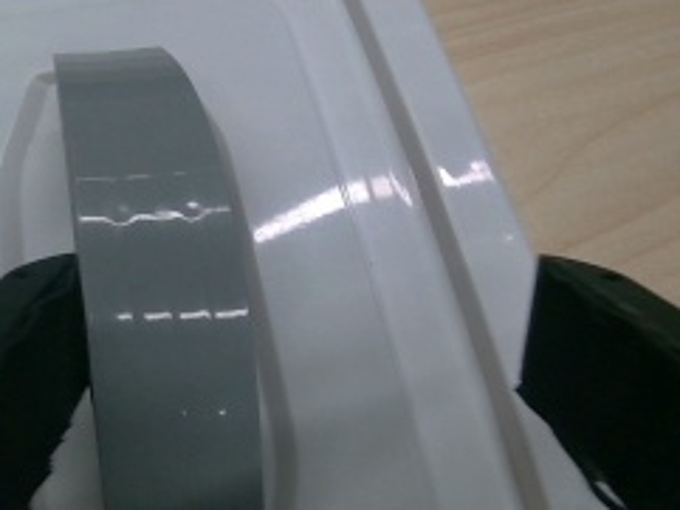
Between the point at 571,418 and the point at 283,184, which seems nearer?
the point at 571,418

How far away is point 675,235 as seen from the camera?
6.20 inches

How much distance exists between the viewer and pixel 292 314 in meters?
0.13

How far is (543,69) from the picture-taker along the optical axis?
6.77 inches

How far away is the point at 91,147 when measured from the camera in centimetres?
9.7

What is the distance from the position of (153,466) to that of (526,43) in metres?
0.15

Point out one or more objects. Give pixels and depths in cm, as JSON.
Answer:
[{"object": "grey strap handle", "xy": [162, 274], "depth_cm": 9.0}, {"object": "lid", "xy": [365, 136], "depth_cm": 14.8}]

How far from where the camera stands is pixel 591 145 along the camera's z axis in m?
0.16

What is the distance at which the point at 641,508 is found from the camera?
0.261ft

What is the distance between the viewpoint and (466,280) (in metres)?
0.13

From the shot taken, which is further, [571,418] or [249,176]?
[249,176]

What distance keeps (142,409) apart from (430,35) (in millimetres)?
119

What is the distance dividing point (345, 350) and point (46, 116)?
0.09 meters

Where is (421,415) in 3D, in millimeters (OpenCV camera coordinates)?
(16, 33, 130)

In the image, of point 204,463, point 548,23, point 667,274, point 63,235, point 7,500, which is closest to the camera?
point 7,500

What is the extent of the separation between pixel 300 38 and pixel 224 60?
2.1 centimetres

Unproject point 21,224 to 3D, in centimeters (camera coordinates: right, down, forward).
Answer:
(-7.1, -0.7, 12.7)

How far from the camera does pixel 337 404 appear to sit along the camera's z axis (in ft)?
0.41
